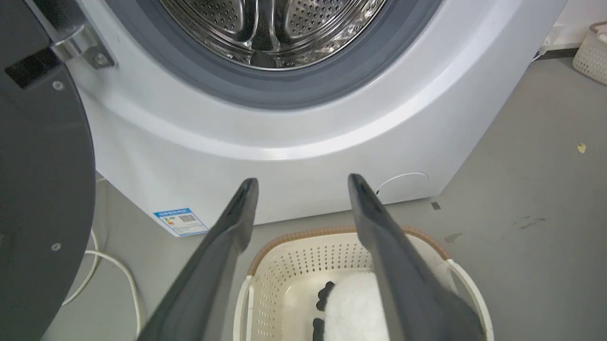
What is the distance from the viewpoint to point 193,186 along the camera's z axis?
1.266ft

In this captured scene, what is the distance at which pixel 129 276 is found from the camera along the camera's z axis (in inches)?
19.35

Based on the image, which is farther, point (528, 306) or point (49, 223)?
point (528, 306)

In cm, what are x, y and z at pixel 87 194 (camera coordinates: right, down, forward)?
(-22.1, 3.2, 23.4)

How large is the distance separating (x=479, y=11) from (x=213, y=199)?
46.1 cm

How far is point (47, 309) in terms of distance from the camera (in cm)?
22.1

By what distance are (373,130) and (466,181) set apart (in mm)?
403

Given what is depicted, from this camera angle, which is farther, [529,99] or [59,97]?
[529,99]

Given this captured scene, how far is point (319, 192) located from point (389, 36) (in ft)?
0.92

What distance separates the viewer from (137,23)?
0.22 metres

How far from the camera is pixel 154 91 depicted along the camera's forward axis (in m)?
0.27

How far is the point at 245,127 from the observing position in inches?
13.03

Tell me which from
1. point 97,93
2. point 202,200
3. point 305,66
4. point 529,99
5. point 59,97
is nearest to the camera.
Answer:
point 59,97

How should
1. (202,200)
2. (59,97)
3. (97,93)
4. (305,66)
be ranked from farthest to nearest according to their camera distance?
(202,200)
(305,66)
(97,93)
(59,97)

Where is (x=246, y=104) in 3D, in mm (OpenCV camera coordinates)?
(-70, -78, 304)

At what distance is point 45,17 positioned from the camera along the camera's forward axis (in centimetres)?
19.1

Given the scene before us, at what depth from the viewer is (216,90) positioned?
11.23 inches

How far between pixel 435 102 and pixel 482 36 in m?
0.09

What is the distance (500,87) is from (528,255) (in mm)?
387

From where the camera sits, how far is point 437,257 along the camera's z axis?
33.8cm

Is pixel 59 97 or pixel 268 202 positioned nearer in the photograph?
pixel 59 97

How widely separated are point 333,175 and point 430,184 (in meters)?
0.23

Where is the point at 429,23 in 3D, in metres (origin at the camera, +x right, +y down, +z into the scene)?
(0.145, -0.159, 0.254)
